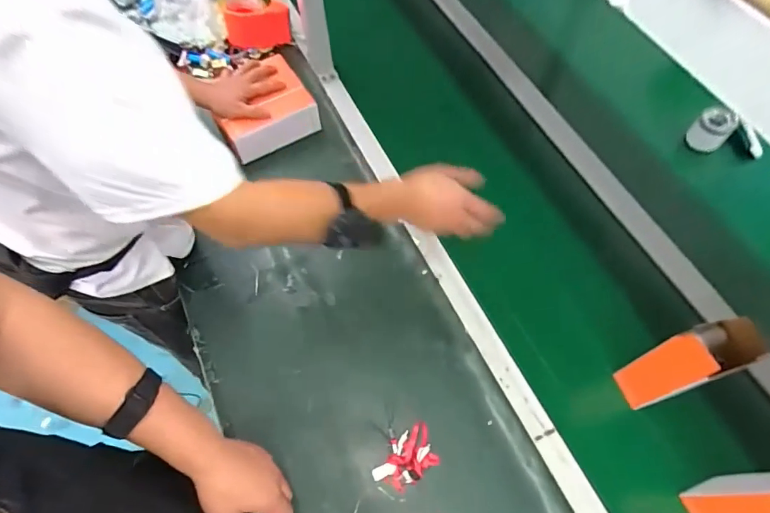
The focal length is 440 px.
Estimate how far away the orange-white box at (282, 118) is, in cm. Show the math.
Opposite edges: (226, 139), (306, 88)
Actual size: about 18.9 cm
Apparent size = sqrt((306 - 226)^2 + (139 - 88)^2) = 95 px
Distance = focal length * actual size / apparent size = 440 * 18.9 / 95 = 87.5 cm
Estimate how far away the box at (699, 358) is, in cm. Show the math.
Opposite edges: (618, 389), (759, 332)
Actual size: about 19.1 cm
Apparent size = sqrt((759 - 618)^2 + (389 - 332)^2) = 152 px
Distance = focal length * actual size / apparent size = 440 * 19.1 / 152 = 55.3 cm
